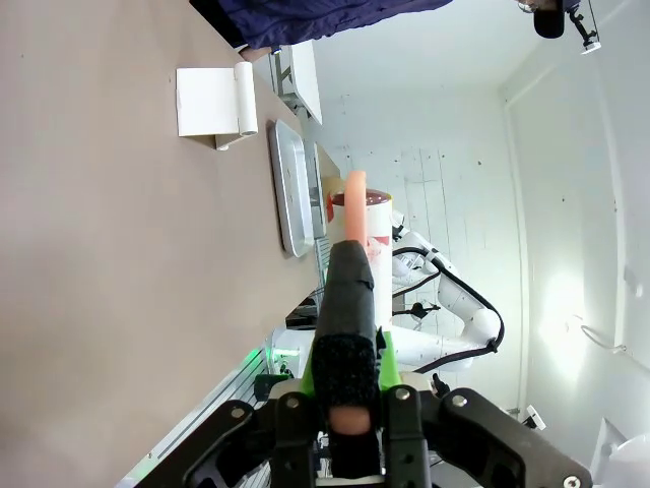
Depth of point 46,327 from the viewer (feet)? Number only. 0.7
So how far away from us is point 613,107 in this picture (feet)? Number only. 5.5
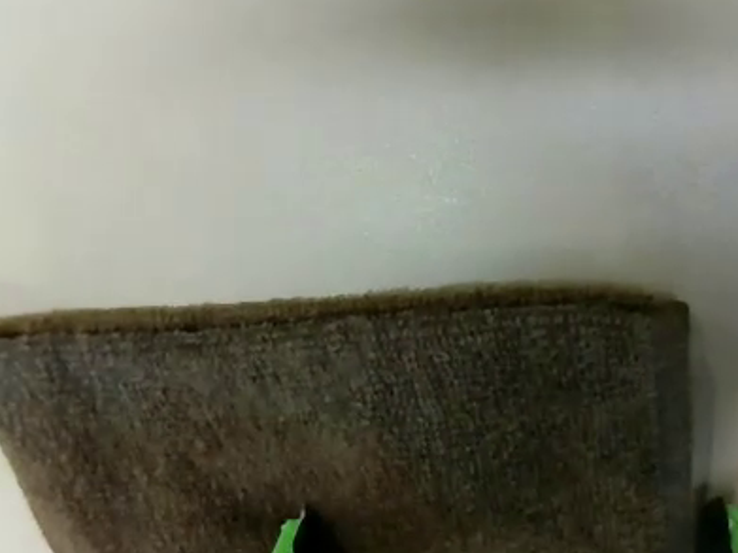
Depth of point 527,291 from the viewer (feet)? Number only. 0.4
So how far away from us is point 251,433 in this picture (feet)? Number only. 0.5
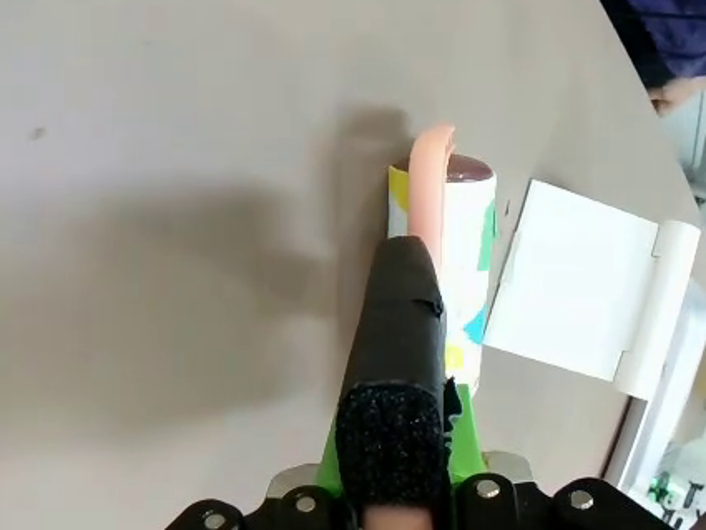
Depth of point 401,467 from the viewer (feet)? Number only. 0.3
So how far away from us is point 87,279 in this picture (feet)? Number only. 0.5
